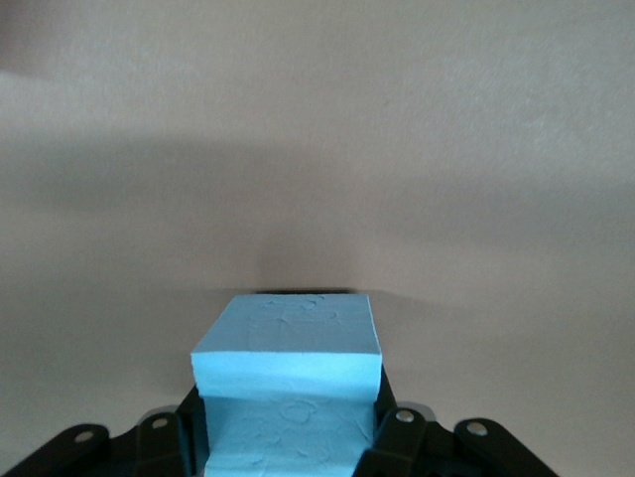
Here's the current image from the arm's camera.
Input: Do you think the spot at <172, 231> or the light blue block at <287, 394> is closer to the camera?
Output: the light blue block at <287, 394>
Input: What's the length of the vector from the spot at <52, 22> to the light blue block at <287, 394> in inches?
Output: approximately 7.0 inches
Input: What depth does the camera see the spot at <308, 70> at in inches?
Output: approximately 6.4 inches
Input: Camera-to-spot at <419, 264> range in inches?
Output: approximately 7.2 inches
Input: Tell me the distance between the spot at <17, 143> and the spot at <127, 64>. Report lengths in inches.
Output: approximately 2.5 inches
